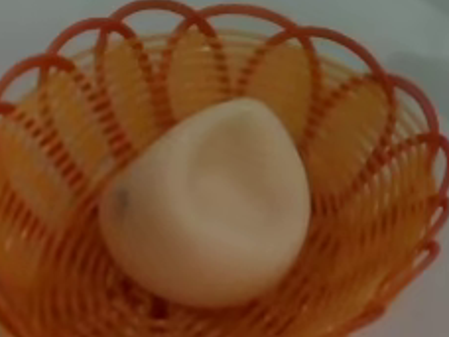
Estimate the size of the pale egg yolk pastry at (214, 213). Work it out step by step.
Real size ≈ 6.3 cm
Edge pixels: (130, 277), (297, 152)
Size in pixels = √((297 - 130)² + (277 - 152)²) = 209 px
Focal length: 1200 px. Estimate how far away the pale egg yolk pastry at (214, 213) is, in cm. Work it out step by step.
Distance = focal length · real size / size in pixels = 1200 · 6.3 / 209 = 36.2 cm
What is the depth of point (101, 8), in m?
0.476
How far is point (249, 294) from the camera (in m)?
0.338
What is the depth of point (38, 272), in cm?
33.3
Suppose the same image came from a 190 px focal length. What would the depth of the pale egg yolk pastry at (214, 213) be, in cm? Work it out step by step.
Distance = focal length · real size / size in pixels = 190 · 6.3 / 209 = 5.7 cm
